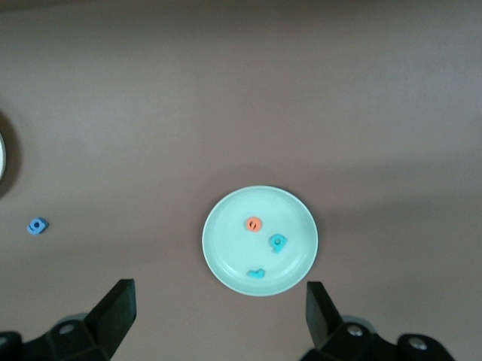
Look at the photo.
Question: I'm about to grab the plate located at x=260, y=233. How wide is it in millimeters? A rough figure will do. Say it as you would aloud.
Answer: one hundred ninety-seven millimetres

